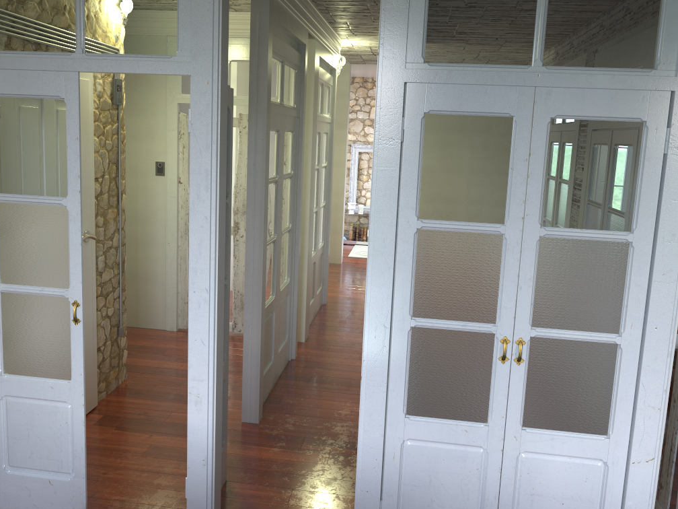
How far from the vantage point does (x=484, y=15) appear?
233 cm

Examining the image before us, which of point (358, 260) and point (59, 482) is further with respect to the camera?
point (358, 260)

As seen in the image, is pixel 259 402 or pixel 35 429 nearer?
pixel 35 429

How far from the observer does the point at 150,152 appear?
5548 millimetres

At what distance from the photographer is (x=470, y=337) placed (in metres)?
2.59

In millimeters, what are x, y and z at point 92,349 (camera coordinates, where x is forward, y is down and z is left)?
(4093, 641, 1676)

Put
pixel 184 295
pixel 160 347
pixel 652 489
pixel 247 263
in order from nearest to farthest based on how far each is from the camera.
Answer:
pixel 652 489 < pixel 247 263 < pixel 160 347 < pixel 184 295

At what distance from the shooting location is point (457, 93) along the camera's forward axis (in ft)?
7.83

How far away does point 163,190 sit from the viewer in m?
5.60

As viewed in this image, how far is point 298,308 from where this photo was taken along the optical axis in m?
5.25

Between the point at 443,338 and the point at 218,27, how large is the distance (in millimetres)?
1640

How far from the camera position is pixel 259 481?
3.45 meters

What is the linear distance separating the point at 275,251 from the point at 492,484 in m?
2.33

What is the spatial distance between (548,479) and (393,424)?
0.71 m

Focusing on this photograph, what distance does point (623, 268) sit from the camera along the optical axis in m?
2.45

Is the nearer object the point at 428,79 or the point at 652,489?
the point at 428,79

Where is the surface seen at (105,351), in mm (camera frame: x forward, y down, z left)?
(4333, 692, 1682)

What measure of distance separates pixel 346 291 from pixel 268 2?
451 cm

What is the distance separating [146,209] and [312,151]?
1.69 metres

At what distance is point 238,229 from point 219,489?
2.98 meters

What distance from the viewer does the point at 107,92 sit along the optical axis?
404 cm

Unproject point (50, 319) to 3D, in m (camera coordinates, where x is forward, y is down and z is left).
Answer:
(2.85, 0.31, 1.37)

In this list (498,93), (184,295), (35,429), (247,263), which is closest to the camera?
(498,93)
